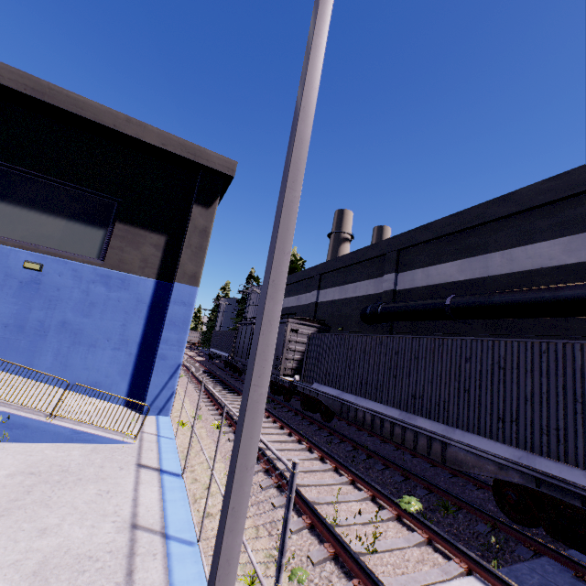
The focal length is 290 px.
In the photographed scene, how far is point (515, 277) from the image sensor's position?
11.7 metres

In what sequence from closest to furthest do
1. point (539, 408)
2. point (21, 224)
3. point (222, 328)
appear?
point (539, 408) → point (21, 224) → point (222, 328)

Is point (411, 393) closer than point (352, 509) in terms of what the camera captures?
No

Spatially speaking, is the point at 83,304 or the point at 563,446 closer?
the point at 563,446

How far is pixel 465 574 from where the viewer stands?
15.4 feet

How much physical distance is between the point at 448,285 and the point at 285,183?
44.8ft

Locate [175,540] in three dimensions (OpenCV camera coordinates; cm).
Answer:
(-181, 381, 451)

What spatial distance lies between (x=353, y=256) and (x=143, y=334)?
595 inches

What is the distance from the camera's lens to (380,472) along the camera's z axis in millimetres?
8711

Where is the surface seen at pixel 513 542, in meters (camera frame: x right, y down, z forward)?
(4.43, 5.02, 5.90)

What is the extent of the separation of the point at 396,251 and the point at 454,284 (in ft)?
15.1

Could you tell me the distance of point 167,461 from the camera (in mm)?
7227

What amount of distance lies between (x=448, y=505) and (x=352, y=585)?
13.5 feet

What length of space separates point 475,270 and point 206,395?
14.5m

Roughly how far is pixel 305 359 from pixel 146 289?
8.29 m

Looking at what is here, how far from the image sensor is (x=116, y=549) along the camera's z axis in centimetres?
414

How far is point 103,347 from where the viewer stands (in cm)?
1077

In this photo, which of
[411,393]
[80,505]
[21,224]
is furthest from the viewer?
[21,224]

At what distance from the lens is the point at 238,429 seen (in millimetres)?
2609

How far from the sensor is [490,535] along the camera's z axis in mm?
6102

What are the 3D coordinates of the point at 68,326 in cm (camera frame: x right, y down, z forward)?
(-797, 118, 1038)

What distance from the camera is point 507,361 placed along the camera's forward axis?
6.96 metres

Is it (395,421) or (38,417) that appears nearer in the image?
(38,417)
